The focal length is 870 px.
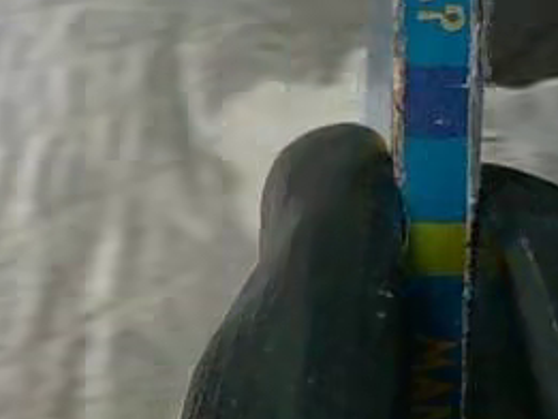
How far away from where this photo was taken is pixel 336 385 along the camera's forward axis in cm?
6.2

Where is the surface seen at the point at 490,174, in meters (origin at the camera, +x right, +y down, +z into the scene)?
(0.022, -0.004, 0.086)

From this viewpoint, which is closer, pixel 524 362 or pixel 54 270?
pixel 524 362

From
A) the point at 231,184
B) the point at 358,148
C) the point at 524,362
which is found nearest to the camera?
the point at 524,362

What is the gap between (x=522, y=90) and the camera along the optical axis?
0.647 metres

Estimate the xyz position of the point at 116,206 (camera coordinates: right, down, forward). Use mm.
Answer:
(-123, -4, 686)

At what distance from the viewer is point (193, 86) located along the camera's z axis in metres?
0.847

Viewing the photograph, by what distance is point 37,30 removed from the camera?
868 millimetres

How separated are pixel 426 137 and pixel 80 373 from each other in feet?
1.669

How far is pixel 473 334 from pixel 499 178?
0.016 metres

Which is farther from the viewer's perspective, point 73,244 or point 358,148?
point 73,244

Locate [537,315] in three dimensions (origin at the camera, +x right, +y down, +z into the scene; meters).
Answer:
(0.020, 0.008, 0.067)

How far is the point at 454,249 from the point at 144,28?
0.874m

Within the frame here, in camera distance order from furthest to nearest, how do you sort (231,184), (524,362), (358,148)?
(231,184) > (358,148) > (524,362)

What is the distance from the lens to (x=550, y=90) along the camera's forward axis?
652mm

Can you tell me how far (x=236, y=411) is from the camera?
0.064m

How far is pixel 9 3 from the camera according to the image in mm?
899

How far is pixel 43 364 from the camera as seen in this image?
1.828 ft

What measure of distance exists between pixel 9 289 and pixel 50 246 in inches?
1.99

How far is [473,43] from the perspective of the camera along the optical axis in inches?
2.93

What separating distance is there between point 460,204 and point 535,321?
1.5cm

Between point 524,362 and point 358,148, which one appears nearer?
point 524,362
